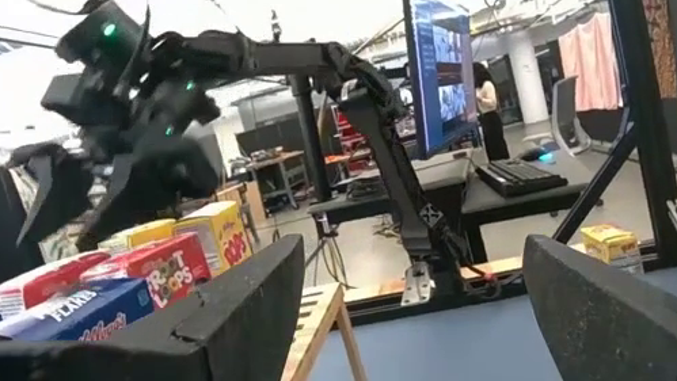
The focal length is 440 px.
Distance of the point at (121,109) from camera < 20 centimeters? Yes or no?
no
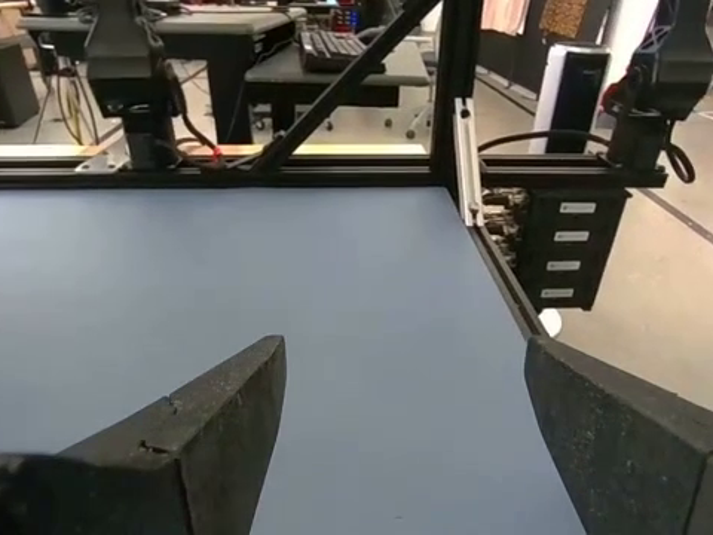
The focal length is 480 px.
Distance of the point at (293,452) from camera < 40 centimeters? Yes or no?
yes
